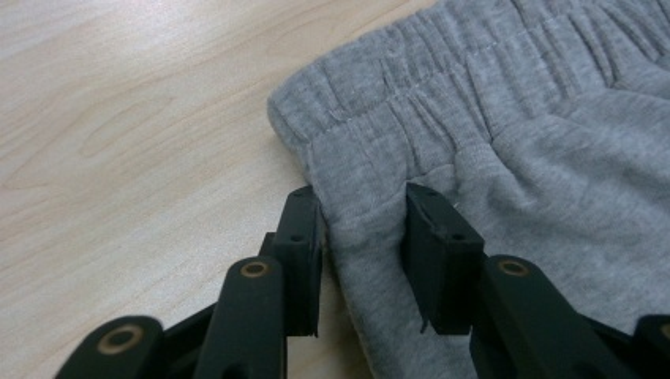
The picture puts the elastic waistband at (x=492, y=71) at a depth of 10 cm.
Of the spot at pixel (x=207, y=38) and the spot at pixel (x=348, y=78), the one with the larger depth is the spot at pixel (x=207, y=38).
Comparing the spot at pixel (x=161, y=158) with the spot at pixel (x=406, y=172), the object at greater depth is the spot at pixel (x=161, y=158).
The distance between the lens and the spot at pixel (x=301, y=280) is 7 cm.
The Euclidean distance from the spot at pixel (x=598, y=297) to the elastic waistband at (x=492, y=71) measures 7 cm.
